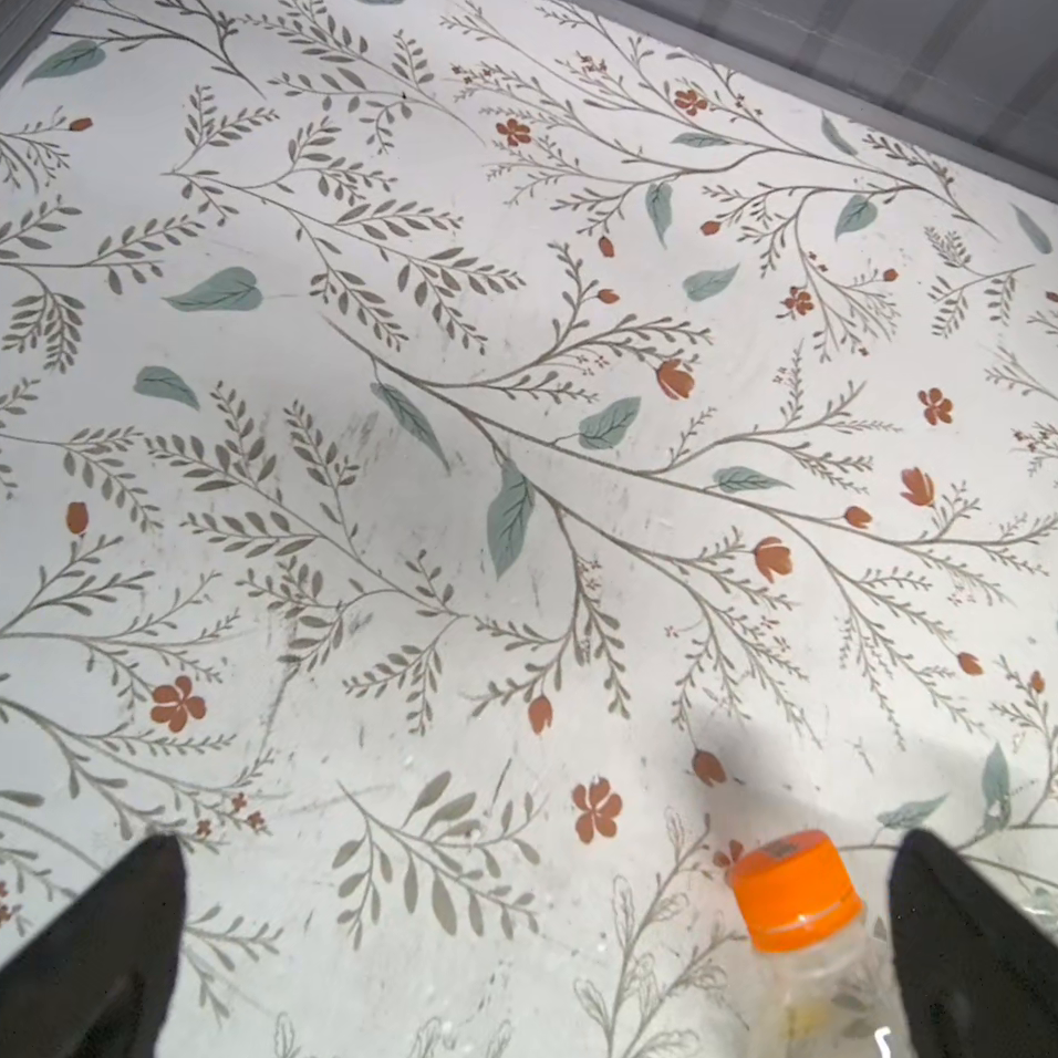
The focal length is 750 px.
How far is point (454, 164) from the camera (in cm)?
31.4
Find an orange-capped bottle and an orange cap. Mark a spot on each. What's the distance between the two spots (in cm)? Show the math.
Orange-capped bottle: pixel (831, 1034), depth ≈ 21.8 cm
Orange cap: pixel (794, 885), depth ≈ 19.0 cm
Offset in the image plane ≈ 6.0 cm
Depth offset = 21.8 - 19.0 = 2.8 cm
Straight-line distance = sqrt(offset in the image plane^2 + depth offset^2) = sqrt(6.0^2 + 2.8^2) = 6.6 cm
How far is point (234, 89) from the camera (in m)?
0.307
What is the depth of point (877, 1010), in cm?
22.2
